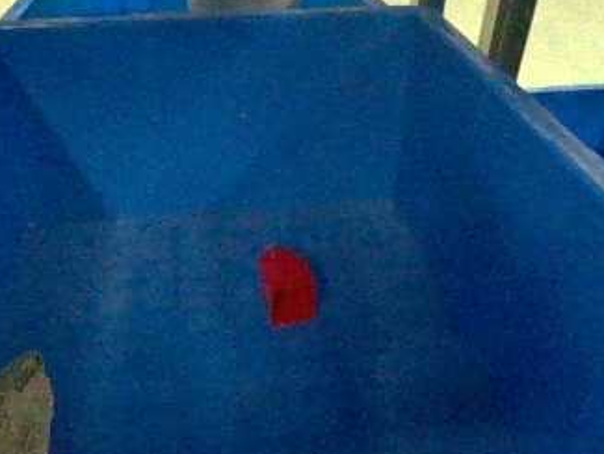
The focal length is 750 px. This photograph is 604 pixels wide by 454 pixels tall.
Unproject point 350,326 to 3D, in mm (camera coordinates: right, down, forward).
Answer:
(34, 69, 520)

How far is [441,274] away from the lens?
551 mm

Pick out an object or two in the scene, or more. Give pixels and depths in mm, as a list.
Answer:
- red cube [288, 285]: 507 mm

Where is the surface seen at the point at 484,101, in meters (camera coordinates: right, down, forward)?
(0.113, -0.078, 0.460)

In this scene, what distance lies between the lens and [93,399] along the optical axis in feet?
1.519

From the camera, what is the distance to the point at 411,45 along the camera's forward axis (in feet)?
1.934

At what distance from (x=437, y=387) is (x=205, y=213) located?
266 millimetres

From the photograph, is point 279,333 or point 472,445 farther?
point 279,333

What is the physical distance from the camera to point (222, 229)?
0.623 m

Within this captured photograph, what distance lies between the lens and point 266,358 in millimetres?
494

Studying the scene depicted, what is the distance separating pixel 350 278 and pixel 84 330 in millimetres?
198

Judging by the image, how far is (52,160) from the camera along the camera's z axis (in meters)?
0.594

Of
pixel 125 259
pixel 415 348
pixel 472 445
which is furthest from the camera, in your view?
pixel 125 259

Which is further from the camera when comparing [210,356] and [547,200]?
[210,356]

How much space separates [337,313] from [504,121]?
0.600 ft

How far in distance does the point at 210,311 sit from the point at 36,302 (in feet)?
0.418

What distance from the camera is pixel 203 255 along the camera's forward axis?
0.591 meters

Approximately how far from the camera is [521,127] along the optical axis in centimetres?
41.0
